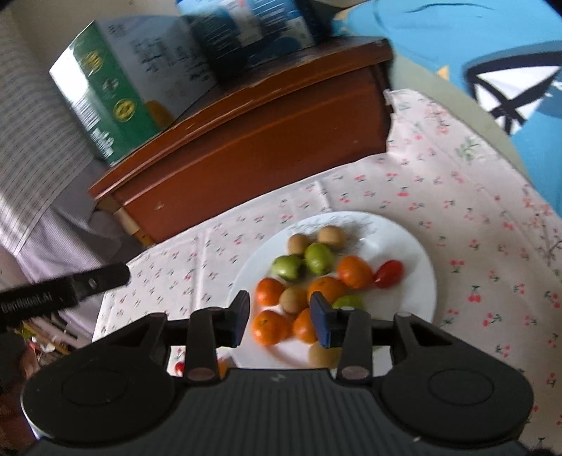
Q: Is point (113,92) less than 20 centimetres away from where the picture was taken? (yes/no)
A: No
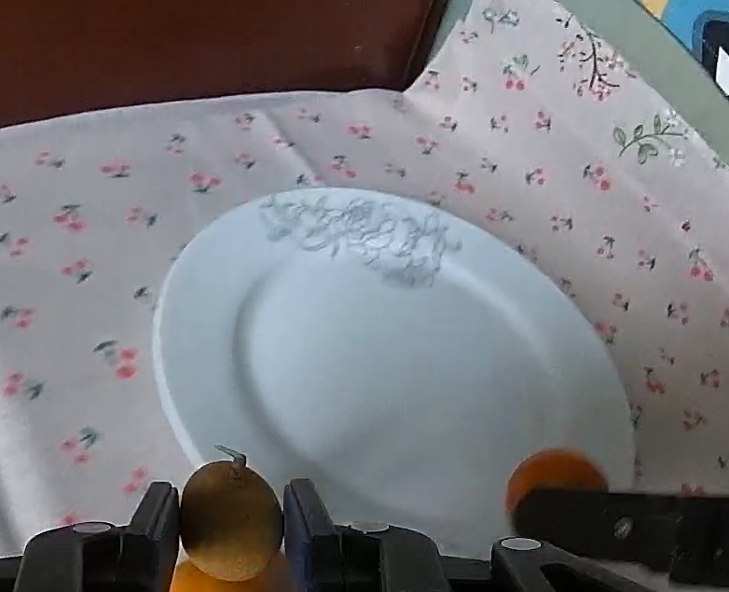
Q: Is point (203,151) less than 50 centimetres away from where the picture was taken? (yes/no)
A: Yes
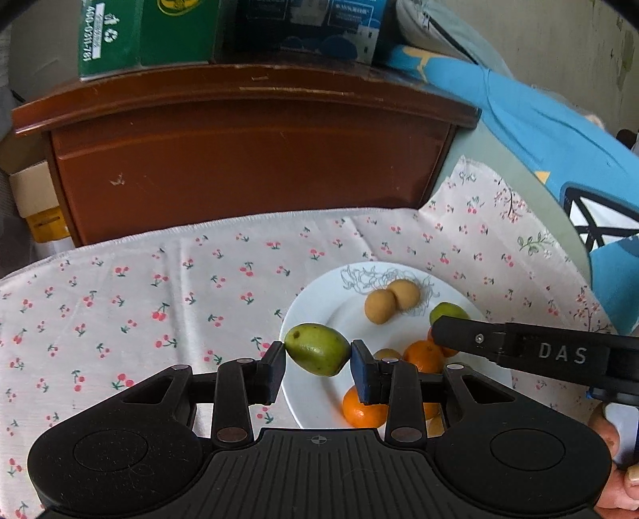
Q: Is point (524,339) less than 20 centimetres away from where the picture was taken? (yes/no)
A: Yes
